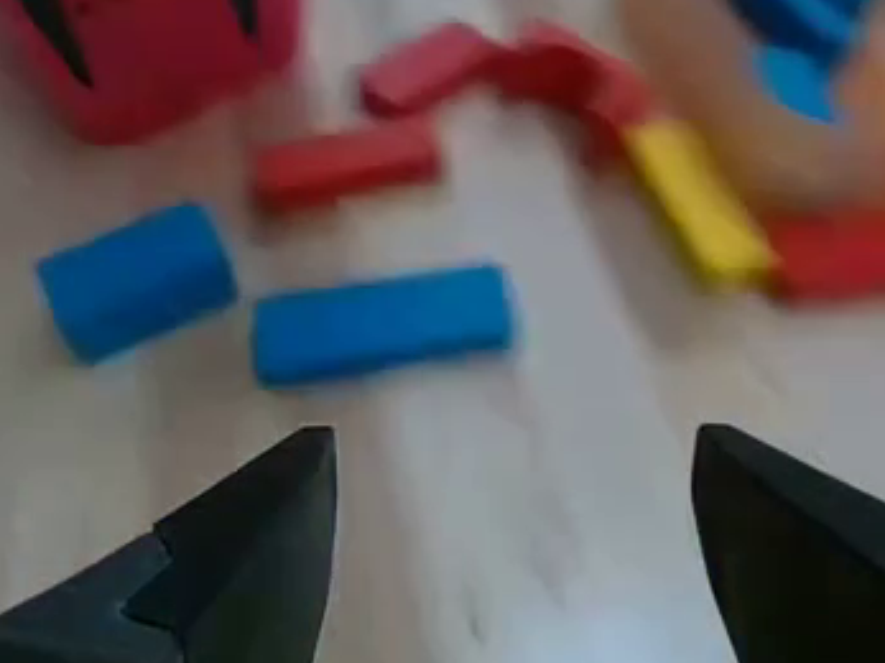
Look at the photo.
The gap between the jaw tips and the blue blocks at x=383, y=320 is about 7.1 in.
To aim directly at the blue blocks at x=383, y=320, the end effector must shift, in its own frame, down.
